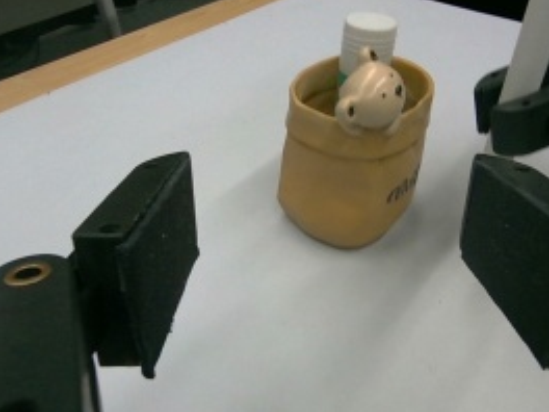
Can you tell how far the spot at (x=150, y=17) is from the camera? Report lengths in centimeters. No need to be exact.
217 cm

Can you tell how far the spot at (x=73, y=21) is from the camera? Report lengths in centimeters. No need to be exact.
205 cm

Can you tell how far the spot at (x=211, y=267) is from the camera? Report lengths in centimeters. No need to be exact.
24 cm

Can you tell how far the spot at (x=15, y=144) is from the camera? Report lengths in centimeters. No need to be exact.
33 cm

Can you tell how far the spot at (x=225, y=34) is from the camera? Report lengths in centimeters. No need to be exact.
46 cm

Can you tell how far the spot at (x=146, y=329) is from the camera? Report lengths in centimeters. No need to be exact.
8 cm

